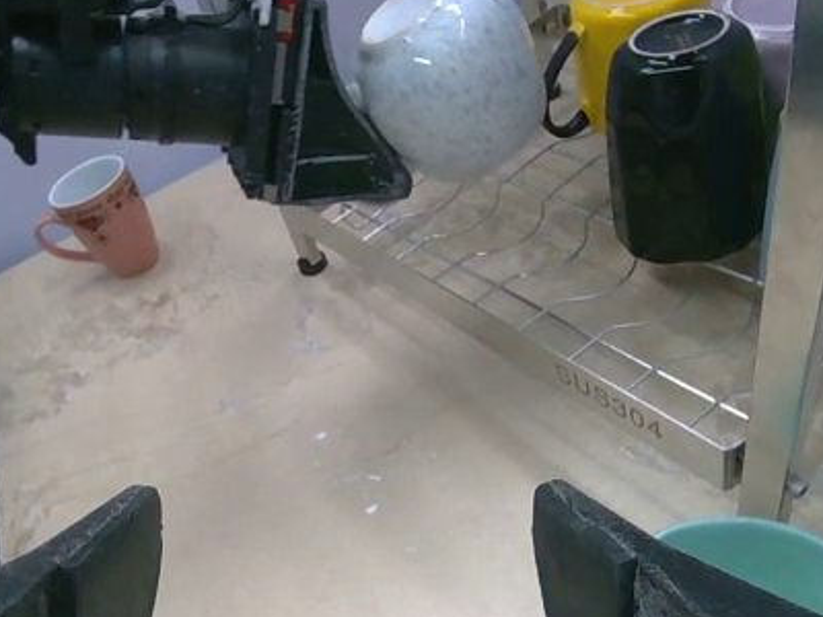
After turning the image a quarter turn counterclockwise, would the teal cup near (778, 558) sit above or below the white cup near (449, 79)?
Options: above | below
above
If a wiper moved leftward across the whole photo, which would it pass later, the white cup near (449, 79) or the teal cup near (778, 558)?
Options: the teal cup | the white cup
the white cup
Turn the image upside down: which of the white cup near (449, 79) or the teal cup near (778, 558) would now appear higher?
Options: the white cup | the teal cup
the teal cup
